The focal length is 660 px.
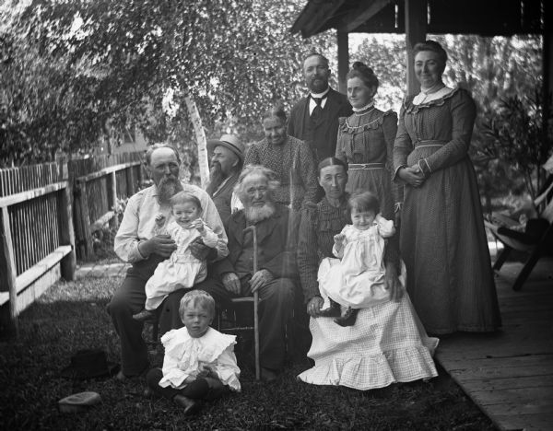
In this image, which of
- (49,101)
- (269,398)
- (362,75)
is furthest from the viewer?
(49,101)

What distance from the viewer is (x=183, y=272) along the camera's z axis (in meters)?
4.38

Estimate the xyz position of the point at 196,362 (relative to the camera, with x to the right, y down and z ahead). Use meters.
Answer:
(-0.49, 0.90, 4.01)

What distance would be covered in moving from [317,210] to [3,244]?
115 inches

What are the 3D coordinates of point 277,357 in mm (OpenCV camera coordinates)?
(9, 962, 4426)

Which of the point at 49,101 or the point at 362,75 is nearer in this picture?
the point at 362,75

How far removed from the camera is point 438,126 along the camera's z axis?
15.0 ft

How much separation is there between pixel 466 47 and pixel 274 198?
993 centimetres

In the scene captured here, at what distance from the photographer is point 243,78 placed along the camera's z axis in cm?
1056

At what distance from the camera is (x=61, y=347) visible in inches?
210

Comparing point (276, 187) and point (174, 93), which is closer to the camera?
point (276, 187)

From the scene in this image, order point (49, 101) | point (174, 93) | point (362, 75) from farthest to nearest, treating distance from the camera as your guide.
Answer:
1. point (174, 93)
2. point (49, 101)
3. point (362, 75)

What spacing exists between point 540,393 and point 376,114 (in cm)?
234

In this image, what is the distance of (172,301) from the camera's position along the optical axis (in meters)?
4.33

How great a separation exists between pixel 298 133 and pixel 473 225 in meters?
2.02

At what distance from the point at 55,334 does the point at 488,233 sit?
7.37 metres

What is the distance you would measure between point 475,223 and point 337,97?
6.03 feet

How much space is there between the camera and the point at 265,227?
4.77 metres

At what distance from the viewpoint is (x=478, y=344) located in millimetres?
4492

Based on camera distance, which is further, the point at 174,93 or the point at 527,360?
the point at 174,93

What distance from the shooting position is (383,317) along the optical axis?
13.9 feet

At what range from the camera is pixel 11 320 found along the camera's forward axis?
577 centimetres

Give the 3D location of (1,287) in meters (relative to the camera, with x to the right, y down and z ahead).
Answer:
(-2.43, 0.64, 5.79)
